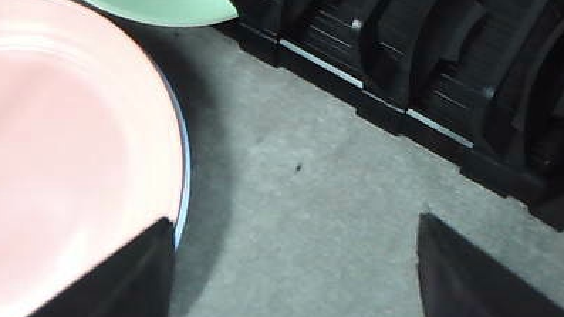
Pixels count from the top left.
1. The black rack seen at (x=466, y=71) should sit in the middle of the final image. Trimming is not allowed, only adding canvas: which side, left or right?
Right
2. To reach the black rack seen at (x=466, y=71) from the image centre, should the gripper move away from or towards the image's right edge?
Towards
